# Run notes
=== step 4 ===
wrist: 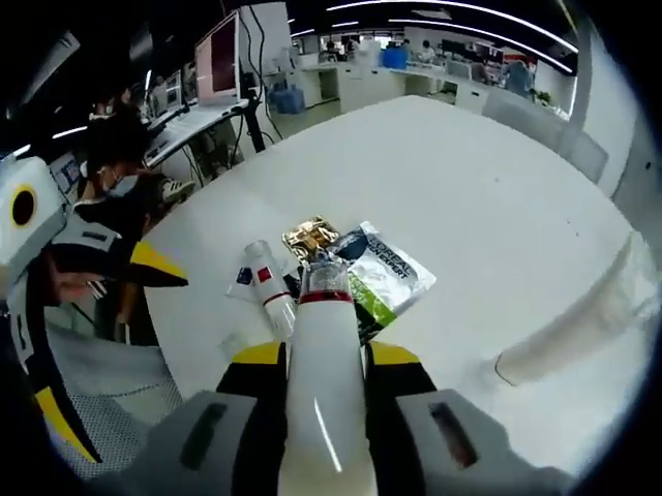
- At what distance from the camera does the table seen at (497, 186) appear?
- 0.309 m.
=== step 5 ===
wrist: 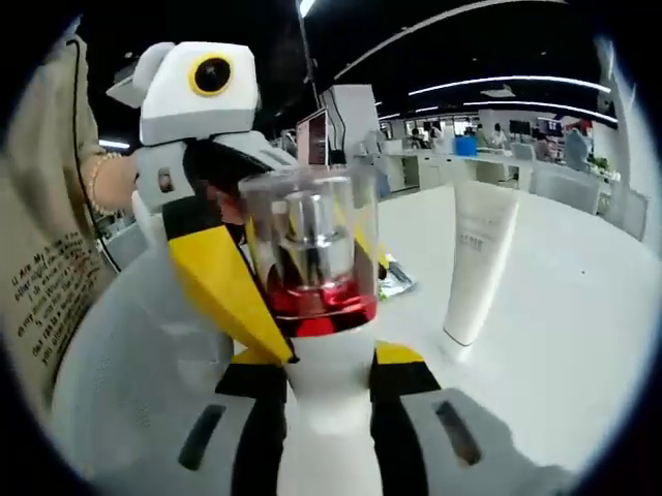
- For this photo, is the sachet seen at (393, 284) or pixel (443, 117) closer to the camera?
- The sachet seen at (393, 284).
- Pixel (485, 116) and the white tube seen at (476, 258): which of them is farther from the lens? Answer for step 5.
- Pixel (485, 116).
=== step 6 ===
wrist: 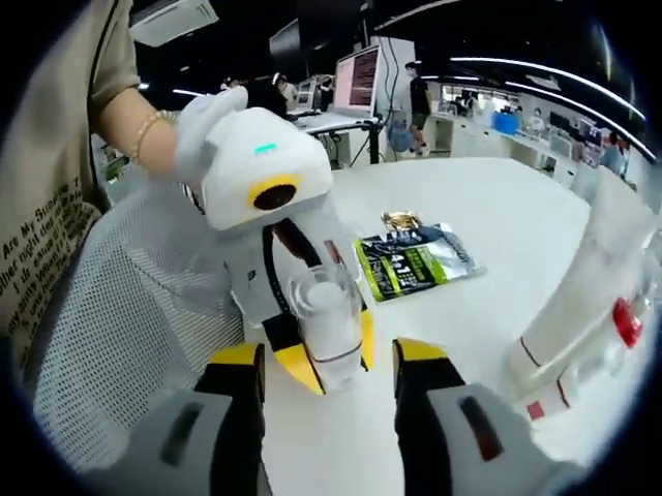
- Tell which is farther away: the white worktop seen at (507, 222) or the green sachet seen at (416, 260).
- The white worktop.
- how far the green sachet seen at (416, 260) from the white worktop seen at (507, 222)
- 0.240 m.
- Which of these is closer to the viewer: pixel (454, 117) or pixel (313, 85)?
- Pixel (313, 85).
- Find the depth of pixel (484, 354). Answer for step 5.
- 0.179 m.
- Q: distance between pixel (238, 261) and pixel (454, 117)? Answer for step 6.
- 3.471 m.
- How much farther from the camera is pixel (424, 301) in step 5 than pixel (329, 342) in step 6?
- 0.195 m.
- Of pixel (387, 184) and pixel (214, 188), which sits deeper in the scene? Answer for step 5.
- Pixel (387, 184).
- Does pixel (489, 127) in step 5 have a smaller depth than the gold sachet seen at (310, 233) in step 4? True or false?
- False.
